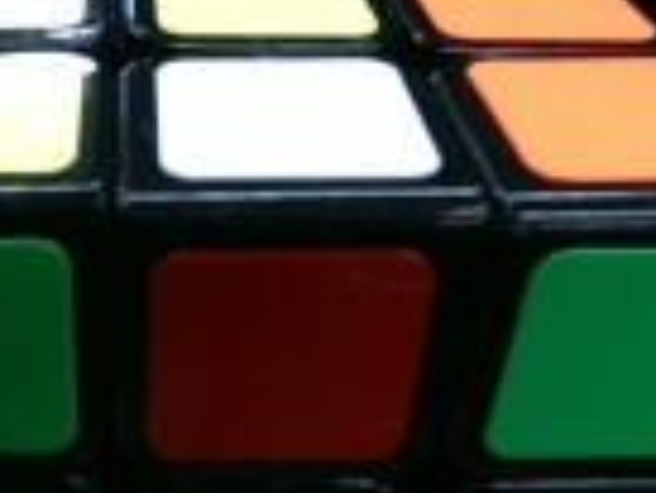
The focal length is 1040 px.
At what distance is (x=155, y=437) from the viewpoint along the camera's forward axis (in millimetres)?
66

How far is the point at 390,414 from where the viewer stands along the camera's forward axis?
2.66 inches

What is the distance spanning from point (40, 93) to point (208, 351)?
0.020 metres

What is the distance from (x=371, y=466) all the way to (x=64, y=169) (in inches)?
1.10

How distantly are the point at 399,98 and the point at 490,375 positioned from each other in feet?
0.062

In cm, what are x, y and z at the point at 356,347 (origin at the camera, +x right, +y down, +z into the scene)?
(0.1, 0.6, 6.5)

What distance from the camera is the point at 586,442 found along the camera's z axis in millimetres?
70

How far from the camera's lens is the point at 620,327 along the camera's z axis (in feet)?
0.216

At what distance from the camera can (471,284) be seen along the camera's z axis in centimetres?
6.3

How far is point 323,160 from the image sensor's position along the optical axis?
2.49 inches

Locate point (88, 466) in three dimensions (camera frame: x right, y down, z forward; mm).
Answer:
(-16, 15, 67)

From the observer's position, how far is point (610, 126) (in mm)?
69

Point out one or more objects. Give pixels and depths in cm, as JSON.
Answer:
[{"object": "scrambled puzzle cube", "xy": [280, 361], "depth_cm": 6.5}]

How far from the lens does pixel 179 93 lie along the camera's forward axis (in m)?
0.068

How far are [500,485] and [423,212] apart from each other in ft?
0.069
